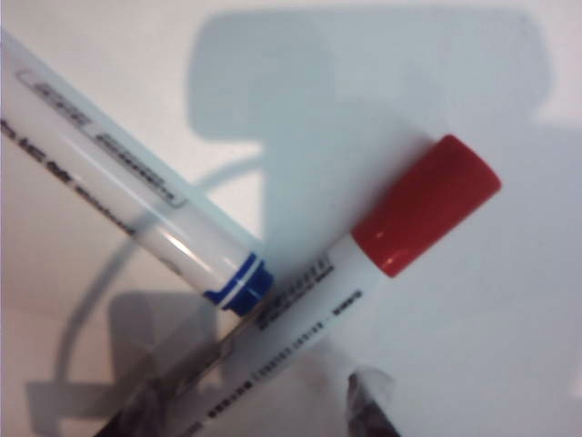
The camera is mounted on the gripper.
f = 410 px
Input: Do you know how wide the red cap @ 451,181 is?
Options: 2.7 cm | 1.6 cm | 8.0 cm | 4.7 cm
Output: 1.6 cm
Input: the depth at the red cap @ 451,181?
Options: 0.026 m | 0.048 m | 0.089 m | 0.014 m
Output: 0.089 m
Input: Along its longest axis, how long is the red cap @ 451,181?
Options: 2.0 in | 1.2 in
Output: 1.2 in
